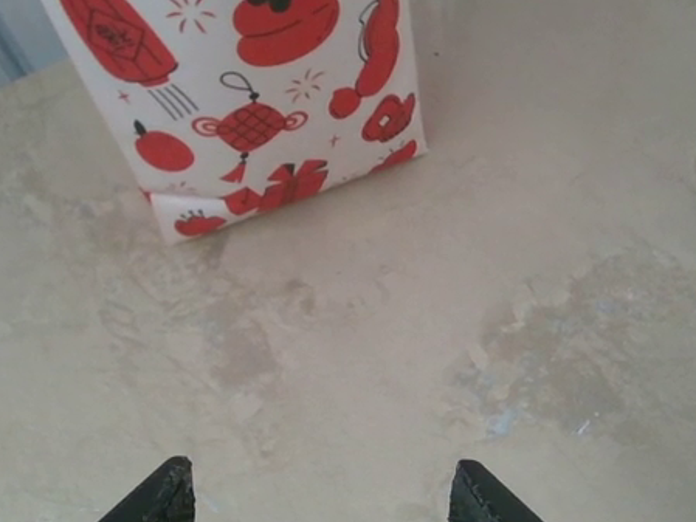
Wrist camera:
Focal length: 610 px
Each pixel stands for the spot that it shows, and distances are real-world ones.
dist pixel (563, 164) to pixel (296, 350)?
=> 0.231 meters
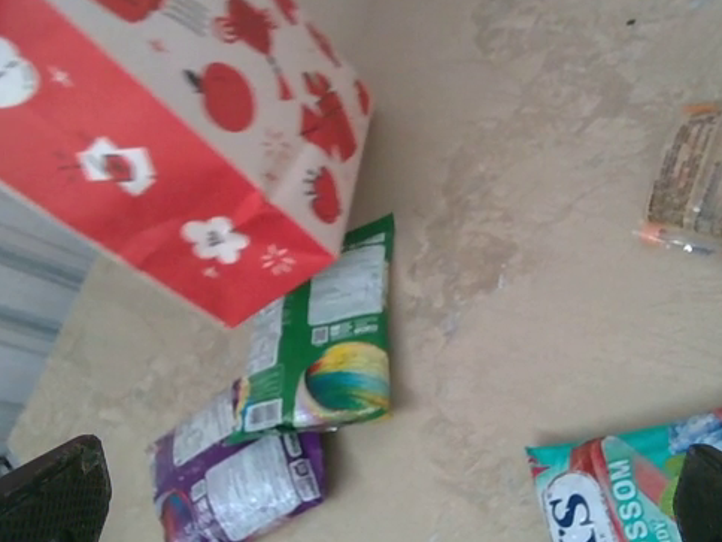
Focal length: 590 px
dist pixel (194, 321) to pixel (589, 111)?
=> 0.395 meters
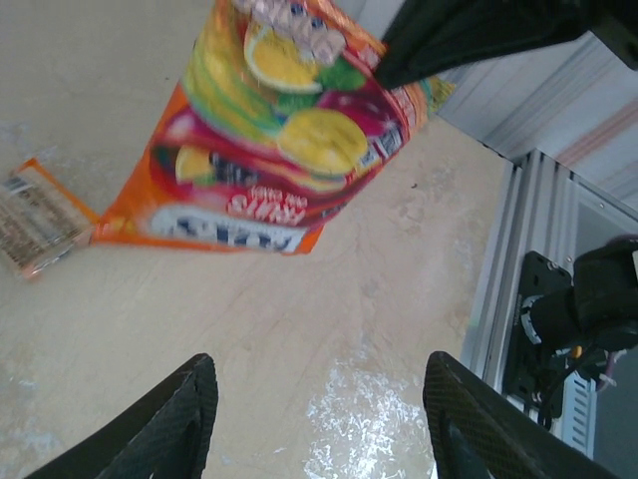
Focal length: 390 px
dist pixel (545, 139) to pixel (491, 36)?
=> 0.566 meters
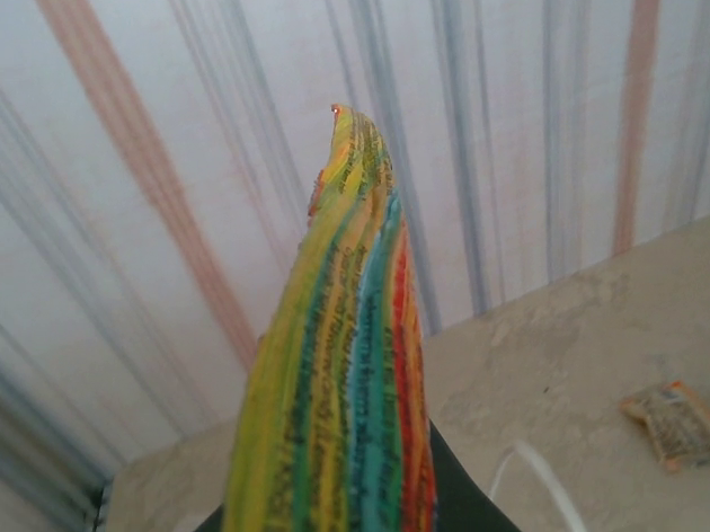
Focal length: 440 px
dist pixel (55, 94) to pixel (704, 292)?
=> 0.835 meters
